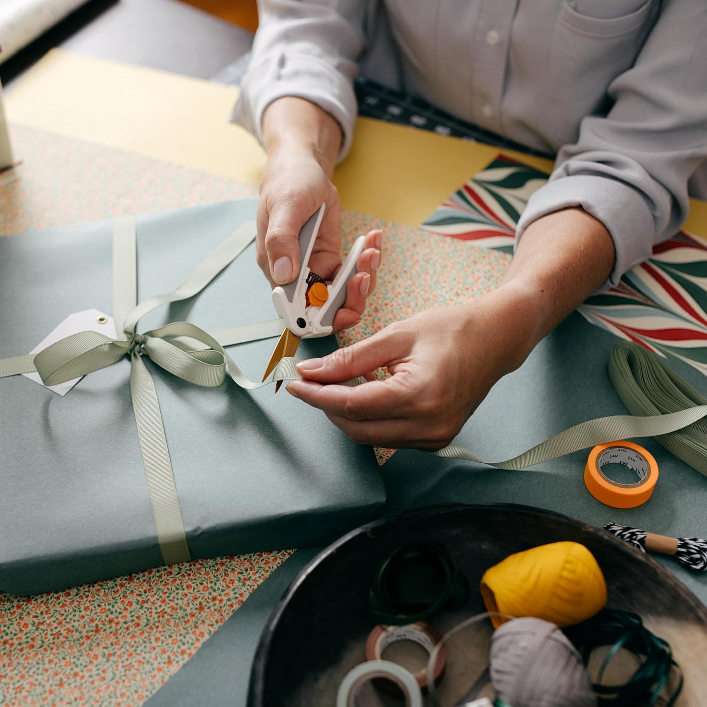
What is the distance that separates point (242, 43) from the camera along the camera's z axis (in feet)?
3.96

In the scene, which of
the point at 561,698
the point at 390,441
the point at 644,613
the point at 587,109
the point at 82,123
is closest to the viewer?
the point at 561,698

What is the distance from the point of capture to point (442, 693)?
1.57 feet

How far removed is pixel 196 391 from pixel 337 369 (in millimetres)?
162

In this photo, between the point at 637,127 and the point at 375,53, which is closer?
the point at 637,127

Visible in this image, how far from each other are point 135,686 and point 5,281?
1.55 ft

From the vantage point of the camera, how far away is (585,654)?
476mm

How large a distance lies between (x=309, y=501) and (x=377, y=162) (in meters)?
0.57

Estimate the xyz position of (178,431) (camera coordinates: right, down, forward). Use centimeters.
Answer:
(-16, 7, 64)

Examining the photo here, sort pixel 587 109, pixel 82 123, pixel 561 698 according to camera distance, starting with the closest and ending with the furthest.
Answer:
pixel 561 698, pixel 587 109, pixel 82 123

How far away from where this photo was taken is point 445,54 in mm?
936

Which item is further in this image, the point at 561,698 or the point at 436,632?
the point at 436,632

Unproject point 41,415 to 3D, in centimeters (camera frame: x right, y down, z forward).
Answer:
(-30, 6, 65)

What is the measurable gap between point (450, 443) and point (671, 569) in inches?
8.5

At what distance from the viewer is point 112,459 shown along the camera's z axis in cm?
62

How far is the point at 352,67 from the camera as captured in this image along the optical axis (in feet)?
3.30

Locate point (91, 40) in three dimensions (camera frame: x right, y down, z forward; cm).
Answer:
(-46, -55, 120)

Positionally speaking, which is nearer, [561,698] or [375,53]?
[561,698]

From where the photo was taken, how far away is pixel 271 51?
96 cm

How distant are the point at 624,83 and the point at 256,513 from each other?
63 centimetres

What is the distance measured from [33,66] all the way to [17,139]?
22 centimetres

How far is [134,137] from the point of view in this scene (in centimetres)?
102

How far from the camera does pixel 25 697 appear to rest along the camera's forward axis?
1.76 ft
